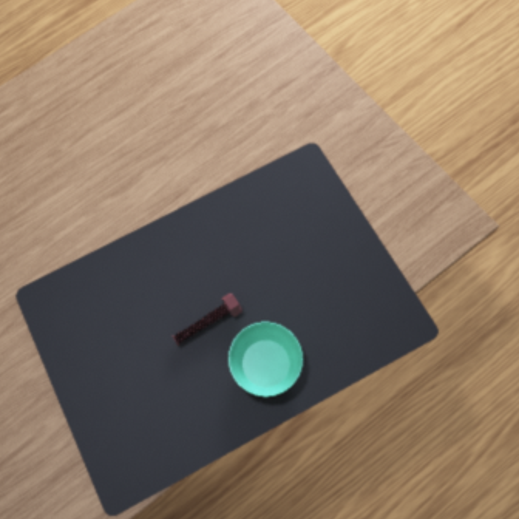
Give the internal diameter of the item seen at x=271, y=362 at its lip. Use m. 0.105 m
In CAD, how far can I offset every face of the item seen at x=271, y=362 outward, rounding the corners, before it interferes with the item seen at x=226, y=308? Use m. 0.038 m
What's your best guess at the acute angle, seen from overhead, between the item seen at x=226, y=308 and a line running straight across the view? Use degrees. 33°
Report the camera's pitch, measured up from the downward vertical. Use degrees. 19°
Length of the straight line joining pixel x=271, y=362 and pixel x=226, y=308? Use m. 0.106 m
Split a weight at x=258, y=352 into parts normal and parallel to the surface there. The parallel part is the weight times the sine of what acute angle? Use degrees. 1°
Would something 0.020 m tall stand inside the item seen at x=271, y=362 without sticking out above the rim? yep
